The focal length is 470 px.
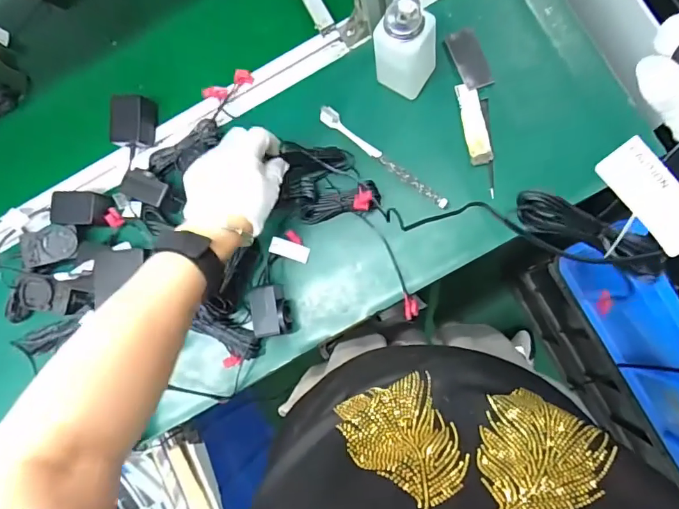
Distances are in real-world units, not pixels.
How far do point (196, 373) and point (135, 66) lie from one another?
414 millimetres

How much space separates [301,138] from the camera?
0.543m

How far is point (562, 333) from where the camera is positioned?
3.169ft

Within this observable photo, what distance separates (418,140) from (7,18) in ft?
1.856

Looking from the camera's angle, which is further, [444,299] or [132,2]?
[444,299]

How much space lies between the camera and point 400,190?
1.755 ft

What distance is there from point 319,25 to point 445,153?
21.5cm

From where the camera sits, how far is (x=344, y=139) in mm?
550

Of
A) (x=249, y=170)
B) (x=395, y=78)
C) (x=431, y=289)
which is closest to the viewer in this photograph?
(x=249, y=170)

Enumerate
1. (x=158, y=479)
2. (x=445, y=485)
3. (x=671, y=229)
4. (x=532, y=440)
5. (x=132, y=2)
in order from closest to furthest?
(x=671, y=229) < (x=445, y=485) < (x=532, y=440) < (x=132, y=2) < (x=158, y=479)

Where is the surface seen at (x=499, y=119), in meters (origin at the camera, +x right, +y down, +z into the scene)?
(0.196, -0.165, 0.558)

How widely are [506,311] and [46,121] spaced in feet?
3.591

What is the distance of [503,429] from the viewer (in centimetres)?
25.5

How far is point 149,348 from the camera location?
36.4cm

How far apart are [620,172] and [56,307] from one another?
0.611 m

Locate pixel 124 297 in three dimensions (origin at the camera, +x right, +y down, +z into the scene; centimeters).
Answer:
(-16.6, 3.3, 38.0)

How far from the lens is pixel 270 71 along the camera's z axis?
58.4 centimetres

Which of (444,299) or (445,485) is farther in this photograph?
(444,299)

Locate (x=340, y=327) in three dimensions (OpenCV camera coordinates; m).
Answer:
(0.002, 0.087, 0.555)

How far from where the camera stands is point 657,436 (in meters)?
0.705

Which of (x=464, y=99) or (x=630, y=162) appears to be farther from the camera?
(x=464, y=99)

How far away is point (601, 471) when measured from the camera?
209 millimetres

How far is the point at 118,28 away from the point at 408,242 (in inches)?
18.75
